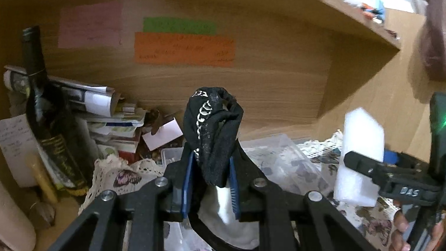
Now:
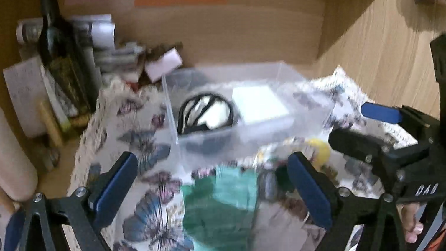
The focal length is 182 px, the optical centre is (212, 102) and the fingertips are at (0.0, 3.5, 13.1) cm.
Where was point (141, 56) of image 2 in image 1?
[139, 129]
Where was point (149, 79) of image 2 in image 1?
[147, 148]
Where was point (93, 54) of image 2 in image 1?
[87, 123]
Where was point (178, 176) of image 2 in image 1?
out of view
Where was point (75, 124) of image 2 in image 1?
[72, 194]
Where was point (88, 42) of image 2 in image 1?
[81, 109]
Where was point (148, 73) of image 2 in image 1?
[146, 143]
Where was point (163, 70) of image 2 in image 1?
[162, 141]
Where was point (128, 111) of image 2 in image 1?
[125, 182]
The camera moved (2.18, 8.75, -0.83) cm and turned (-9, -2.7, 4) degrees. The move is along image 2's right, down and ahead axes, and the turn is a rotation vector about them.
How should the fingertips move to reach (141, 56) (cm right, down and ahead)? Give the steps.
Same point in image 1: (139, 129)
Lens distortion: too large to triangulate
Depth by eye ≈ 30.3 cm
Right of the camera ≈ -12.8 cm
Down from the camera ≈ -8.3 cm
From the fingertips = (right, down, depth) − fingertips = (-12.8, -8.3, 30.3) − (0.0, 3.5, 13.1) = (-12.8, -11.8, 17.2) cm
Between the fingers? no
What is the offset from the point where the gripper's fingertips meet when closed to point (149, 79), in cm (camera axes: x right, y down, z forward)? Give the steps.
Same point in image 1: (147, 148)
Lens distortion: too large to triangulate
Depth by eye ≈ 34.5 cm
Right of the camera ≈ -12.6 cm
Down from the camera ≈ -4.6 cm
From the fingertips = (right, down, depth) − fingertips = (-12.6, -4.6, 34.5) − (0.0, 3.5, 13.1) = (-12.6, -8.1, 21.4) cm
Between the fingers? no
